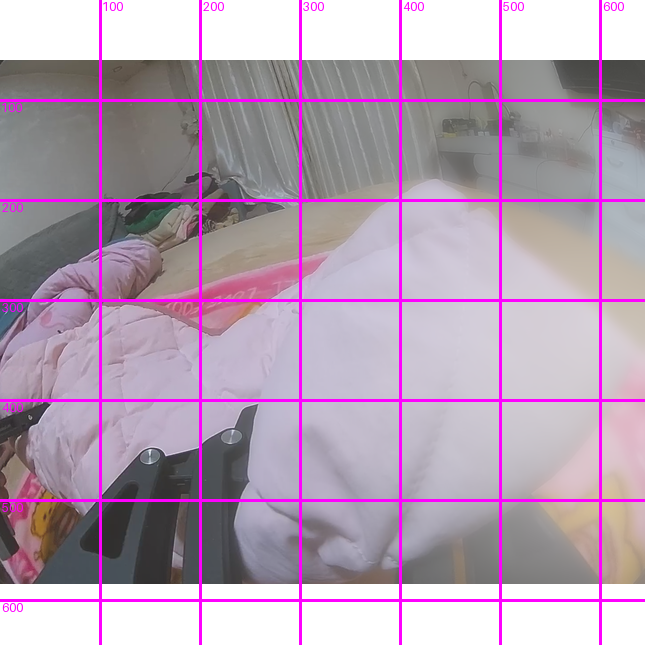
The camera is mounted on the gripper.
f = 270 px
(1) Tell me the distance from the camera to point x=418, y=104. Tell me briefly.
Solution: Around 1.8 m.
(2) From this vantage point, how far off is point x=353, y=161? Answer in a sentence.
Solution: Point x=353, y=161 sits about 2.2 m away.
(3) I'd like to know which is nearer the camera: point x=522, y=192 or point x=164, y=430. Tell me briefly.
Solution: Should be point x=164, y=430.
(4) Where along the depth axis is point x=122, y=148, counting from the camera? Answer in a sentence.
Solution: Point x=122, y=148 sits about 1.7 m away.
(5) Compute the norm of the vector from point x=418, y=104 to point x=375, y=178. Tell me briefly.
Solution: Looks like 0.9 m.
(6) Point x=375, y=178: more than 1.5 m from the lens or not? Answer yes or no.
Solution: Yes
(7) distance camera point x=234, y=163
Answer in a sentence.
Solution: It's about 2.2 m away.
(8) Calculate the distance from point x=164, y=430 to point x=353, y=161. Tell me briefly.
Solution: Just about 2.6 m.
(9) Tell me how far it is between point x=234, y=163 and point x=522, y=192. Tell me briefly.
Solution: Straight line: 2.4 m.
